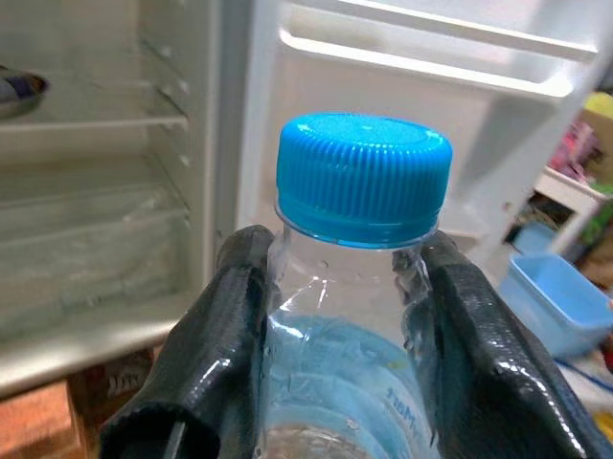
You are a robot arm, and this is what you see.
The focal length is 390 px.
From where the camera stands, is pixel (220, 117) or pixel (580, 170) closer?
pixel (220, 117)
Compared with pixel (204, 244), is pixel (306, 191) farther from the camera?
no
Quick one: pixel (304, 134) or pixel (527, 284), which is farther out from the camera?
pixel (527, 284)
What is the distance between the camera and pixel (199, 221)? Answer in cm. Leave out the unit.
57.5
